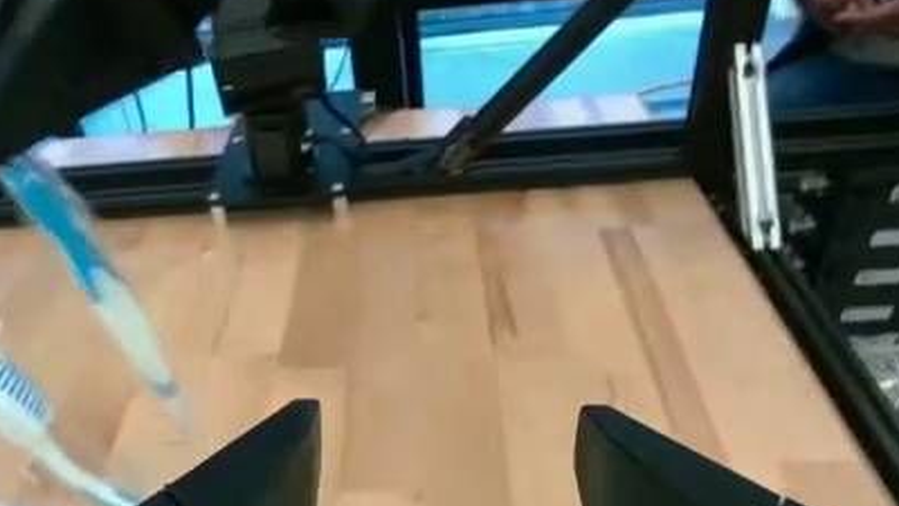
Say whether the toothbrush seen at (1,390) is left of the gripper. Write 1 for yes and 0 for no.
1
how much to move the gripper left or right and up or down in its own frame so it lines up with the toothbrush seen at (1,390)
left: 12.5 cm, then down: 4.3 cm
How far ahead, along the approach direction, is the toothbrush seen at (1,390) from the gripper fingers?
about 10.1 cm
